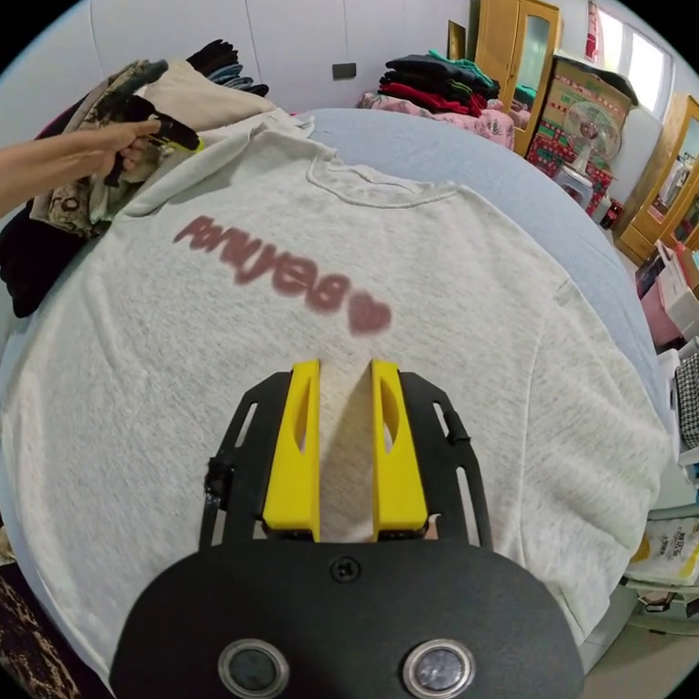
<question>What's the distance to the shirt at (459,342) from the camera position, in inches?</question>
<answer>The shirt at (459,342) appears at a camera distance of 9.6 inches.</answer>
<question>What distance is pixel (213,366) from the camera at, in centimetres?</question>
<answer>Along the camera's viewing axis, pixel (213,366) is 25.2 centimetres out.</answer>
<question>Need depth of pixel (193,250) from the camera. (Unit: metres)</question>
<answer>Seen from the camera, pixel (193,250) lies at a depth of 0.353 metres.</answer>
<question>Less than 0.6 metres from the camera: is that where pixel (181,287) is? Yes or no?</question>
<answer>yes</answer>
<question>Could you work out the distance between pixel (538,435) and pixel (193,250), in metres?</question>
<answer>A string stretched from pixel (538,435) to pixel (193,250) would measure 0.515 metres.</answer>
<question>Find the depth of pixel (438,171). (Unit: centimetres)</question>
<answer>In this image, the depth of pixel (438,171) is roughly 45.8 centimetres.</answer>
